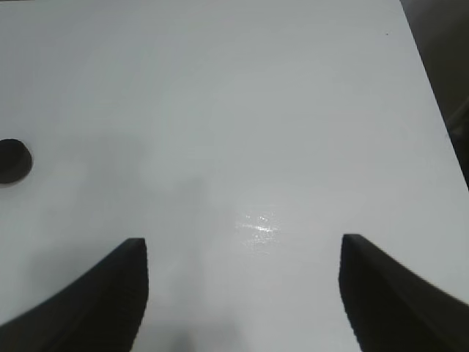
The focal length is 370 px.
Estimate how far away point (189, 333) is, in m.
0.316
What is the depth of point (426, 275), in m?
0.354
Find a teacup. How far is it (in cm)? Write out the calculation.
Position in the image: (11, 160)
Edge pixels: (16, 139), (16, 182)
Apparent size = 182 − 139 = 43 px
Physical size ≈ 4.5 cm
Depth = focal length × physical size / apparent size = 370 × 4.5 / 43 = 38.7 cm
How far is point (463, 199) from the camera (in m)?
0.404
